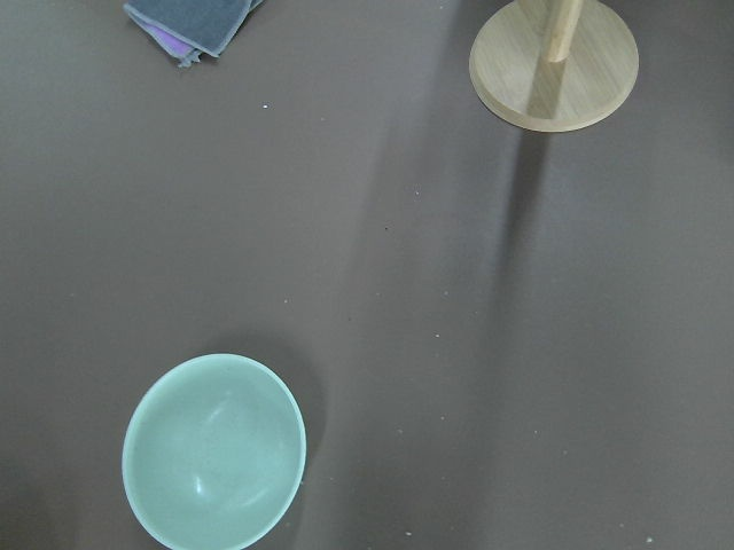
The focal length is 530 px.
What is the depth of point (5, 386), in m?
0.47
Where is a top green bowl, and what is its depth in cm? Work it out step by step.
Position in the image: (215, 446)
Endpoints: (123, 452), (305, 452)
Apparent span = 305 - 123 = 182 px
Physical span ~ 13.5 cm
Distance from the camera = focal length * physical span / apparent span = 530 * 13.5 / 182 = 39.3 cm
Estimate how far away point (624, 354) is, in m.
0.41
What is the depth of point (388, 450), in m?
0.41
